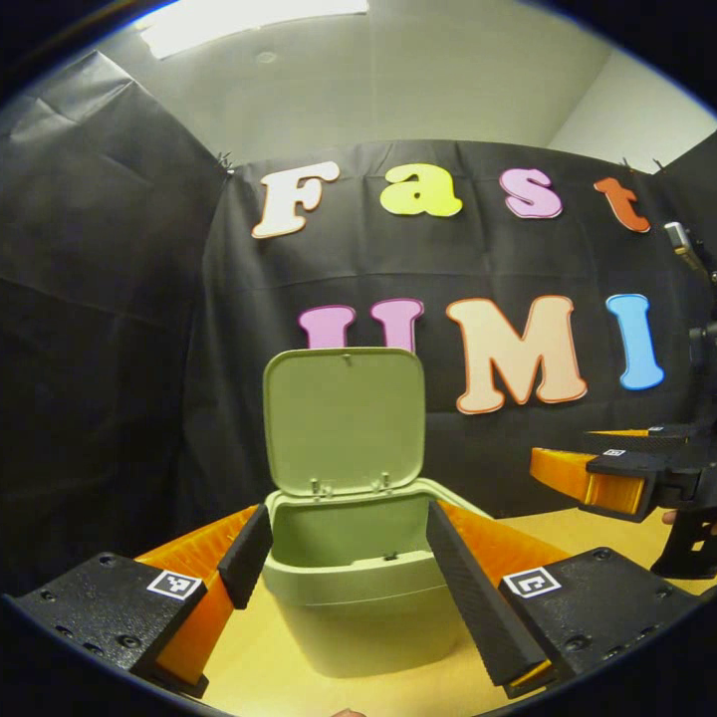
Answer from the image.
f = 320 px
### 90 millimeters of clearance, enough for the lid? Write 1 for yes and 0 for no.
0

